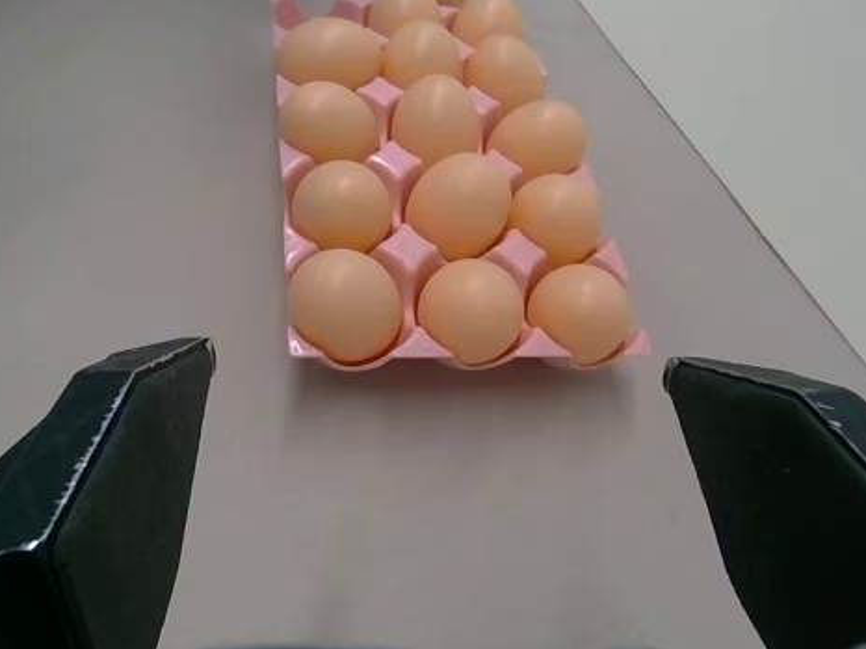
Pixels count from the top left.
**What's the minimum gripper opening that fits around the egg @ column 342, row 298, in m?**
0.043 meters

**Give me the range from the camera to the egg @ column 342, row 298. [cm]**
25.3 centimeters

